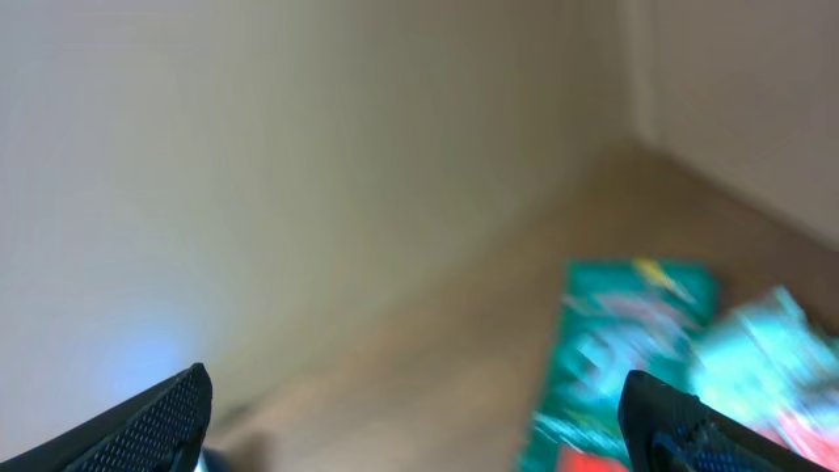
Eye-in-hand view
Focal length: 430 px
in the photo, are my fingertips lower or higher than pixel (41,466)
In the photo, the fingertips appear higher than pixel (41,466).
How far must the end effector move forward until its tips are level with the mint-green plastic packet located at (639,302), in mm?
Approximately 281 mm.
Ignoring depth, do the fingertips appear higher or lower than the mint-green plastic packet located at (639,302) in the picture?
In the picture, the fingertips appear lower than the mint-green plastic packet located at (639,302).
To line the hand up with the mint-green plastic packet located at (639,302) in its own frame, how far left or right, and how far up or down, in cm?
The gripper should go 21.8 cm right and 16.2 cm down.
